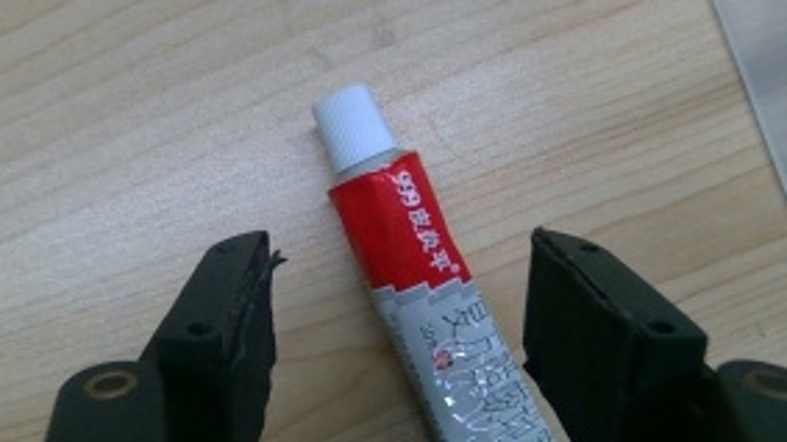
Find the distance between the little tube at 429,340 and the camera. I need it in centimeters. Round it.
13cm
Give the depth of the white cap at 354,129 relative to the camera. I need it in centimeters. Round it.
13cm
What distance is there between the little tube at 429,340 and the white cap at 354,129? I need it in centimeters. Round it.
5cm
